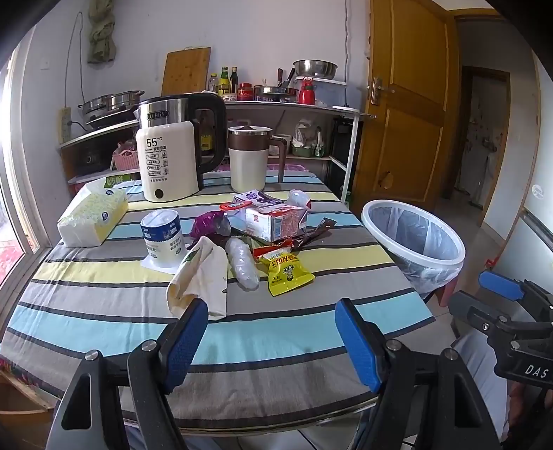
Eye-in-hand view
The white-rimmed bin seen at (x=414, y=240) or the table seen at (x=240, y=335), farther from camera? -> the white-rimmed bin
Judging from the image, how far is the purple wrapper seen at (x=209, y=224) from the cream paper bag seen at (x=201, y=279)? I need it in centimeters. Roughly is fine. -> approximately 8 cm
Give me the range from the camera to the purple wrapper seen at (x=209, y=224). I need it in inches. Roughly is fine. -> approximately 10 in
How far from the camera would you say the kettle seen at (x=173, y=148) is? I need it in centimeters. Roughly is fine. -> approximately 37 cm
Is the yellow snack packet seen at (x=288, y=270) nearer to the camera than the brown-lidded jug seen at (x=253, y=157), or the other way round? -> the yellow snack packet
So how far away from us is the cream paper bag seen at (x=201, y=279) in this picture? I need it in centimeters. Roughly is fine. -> approximately 21 cm
